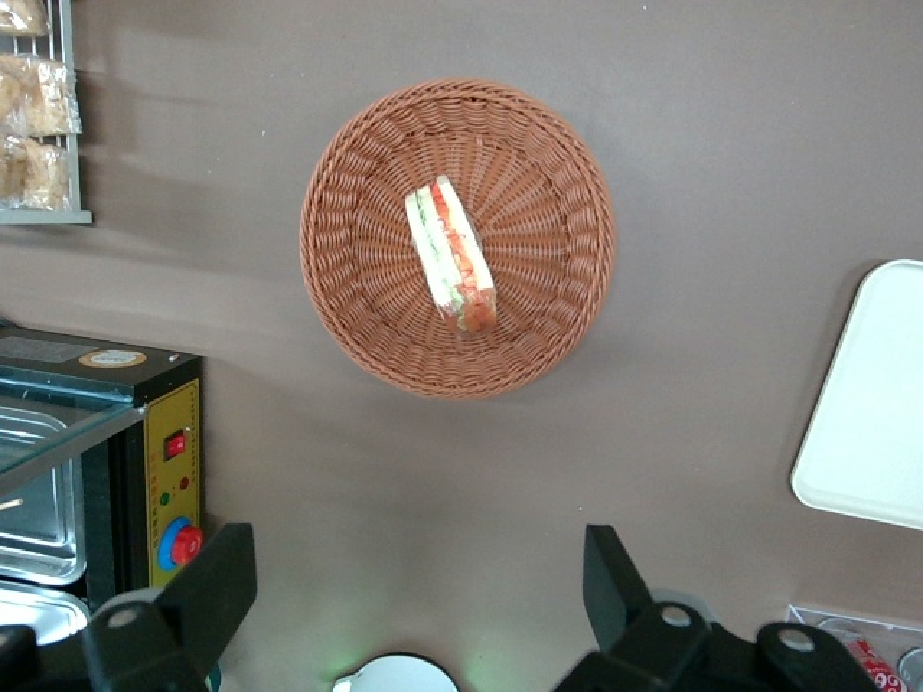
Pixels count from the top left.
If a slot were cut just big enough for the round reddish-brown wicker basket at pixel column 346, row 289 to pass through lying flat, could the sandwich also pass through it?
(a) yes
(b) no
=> (a) yes
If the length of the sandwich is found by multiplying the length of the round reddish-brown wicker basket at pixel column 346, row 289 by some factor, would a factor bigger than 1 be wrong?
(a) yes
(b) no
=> (a) yes
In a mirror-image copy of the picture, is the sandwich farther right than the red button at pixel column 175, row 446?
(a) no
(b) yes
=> (a) no
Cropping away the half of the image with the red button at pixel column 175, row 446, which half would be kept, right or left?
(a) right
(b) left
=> (a) right
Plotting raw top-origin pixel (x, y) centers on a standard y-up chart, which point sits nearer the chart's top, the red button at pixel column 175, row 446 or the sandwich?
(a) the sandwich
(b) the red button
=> (b) the red button
